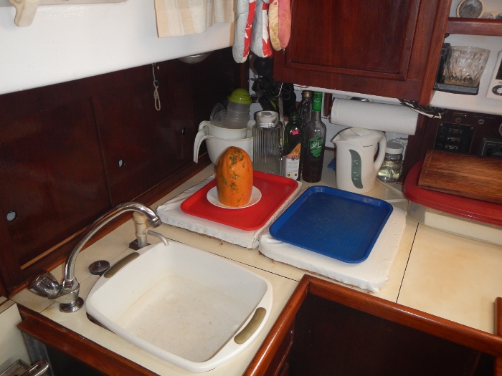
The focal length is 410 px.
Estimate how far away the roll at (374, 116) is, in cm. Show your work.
Edges: (331, 109), (417, 121)
Physical span ≈ 26.1 cm
Span in the image = √((417 − 331)² + (121 − 109)²) = 87 px
Distance from the camera = focal length × physical span ÷ span in the image = 410 × 26.1 ÷ 87 = 123.0 cm
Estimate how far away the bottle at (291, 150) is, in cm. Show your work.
Edges: (293, 111), (291, 178)
Physical span ≈ 24.1 cm
Span in the image = √((293 − 291)² + (178 − 111)²) = 67 px
Distance from the camera = focal length × physical span ÷ span in the image = 410 × 24.1 ÷ 67 = 147.5 cm
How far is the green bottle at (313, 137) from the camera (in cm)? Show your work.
Edges: (317, 91), (310, 182)
Physical span ≈ 32.2 cm
Span in the image = √((317 − 310)² + (182 − 91)²) = 91 px
Distance from the camera = focal length × physical span ÷ span in the image = 410 × 32.2 ÷ 91 = 145.1 cm
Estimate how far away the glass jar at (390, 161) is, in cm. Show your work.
Edges: (398, 142), (386, 182)
Physical span ≈ 15.1 cm
Span in the image = √((398 − 386)² + (182 − 142)²) = 42 px
Distance from the camera = focal length × physical span ÷ span in the image = 410 × 15.1 ÷ 42 = 147.4 cm
